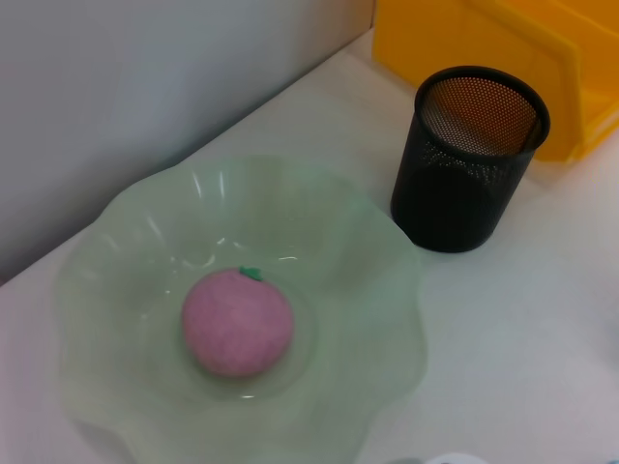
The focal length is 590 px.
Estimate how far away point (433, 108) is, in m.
0.414
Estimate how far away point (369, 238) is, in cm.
39.0
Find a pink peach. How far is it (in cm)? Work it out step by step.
Position in the image: (237, 322)
Endpoints: (197, 283), (274, 363)
Apparent span = √((274 - 197)² + (363 - 283)²) = 111 px
Real span ≈ 6.6 cm
Depth = focal length · real span / apparent span = 590 · 6.6 / 111 = 35.1 cm
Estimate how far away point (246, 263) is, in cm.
42.3
